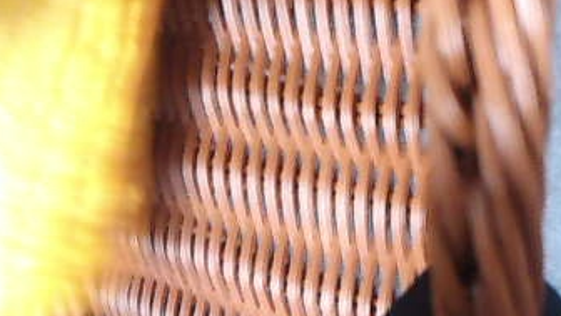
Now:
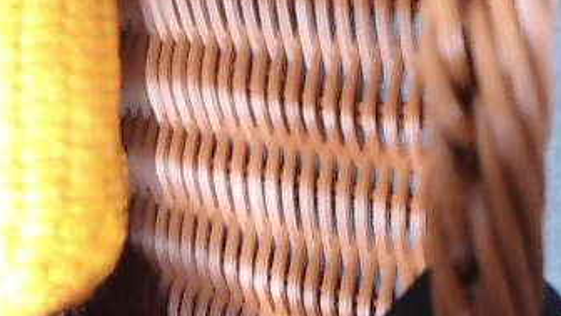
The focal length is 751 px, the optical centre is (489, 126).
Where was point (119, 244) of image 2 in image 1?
hidden
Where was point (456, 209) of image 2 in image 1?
moved
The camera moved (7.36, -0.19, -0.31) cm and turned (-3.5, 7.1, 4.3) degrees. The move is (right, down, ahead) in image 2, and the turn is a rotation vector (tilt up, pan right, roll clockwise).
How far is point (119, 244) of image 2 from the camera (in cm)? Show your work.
Same point in image 1: hidden, so can't triangulate
Depth ≈ 19.0 cm
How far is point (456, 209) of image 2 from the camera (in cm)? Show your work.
Same point in image 1: it moved, so can't triangulate
Depth ≈ 8.9 cm
